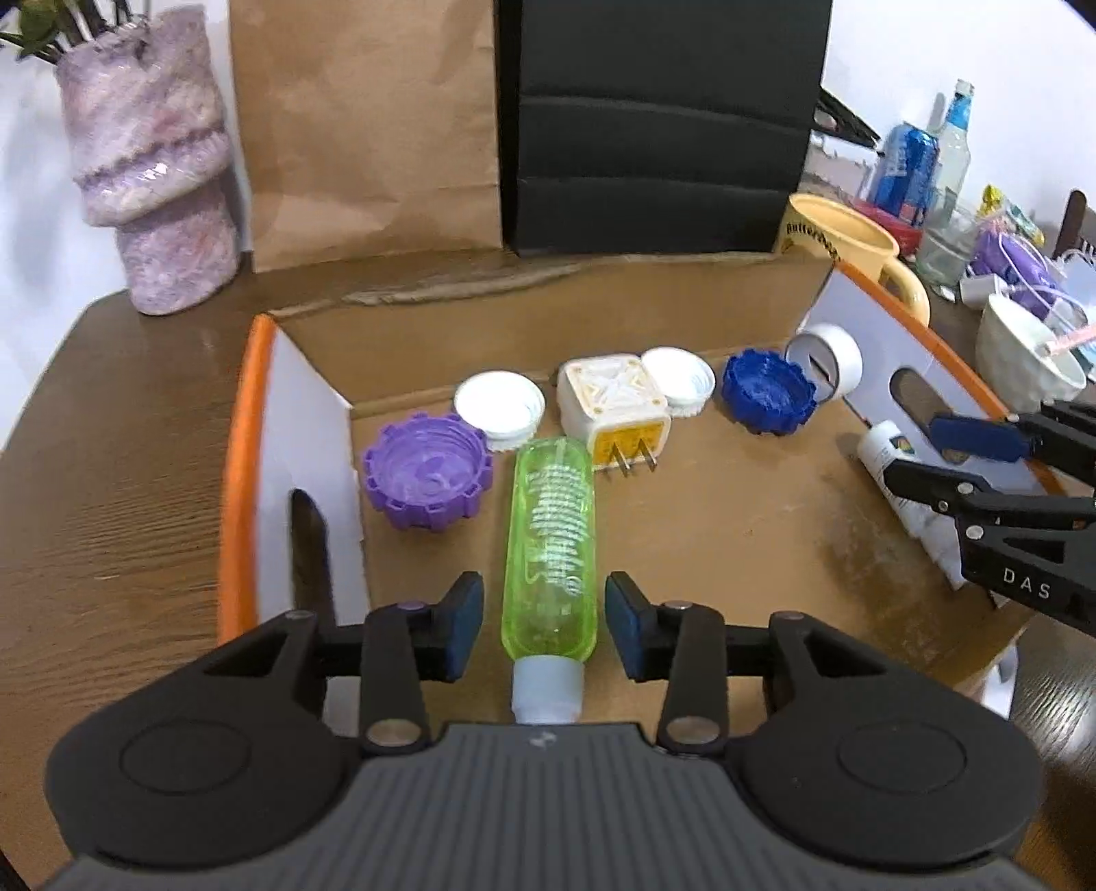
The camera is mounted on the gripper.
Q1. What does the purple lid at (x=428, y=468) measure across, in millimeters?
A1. I'd put it at 53 millimeters.

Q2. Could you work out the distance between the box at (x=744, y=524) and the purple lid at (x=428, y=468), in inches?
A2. I get 6 inches.

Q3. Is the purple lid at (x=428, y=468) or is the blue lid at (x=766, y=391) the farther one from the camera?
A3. That's the blue lid.

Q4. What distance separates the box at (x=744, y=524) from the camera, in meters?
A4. Close to 0.22 meters.

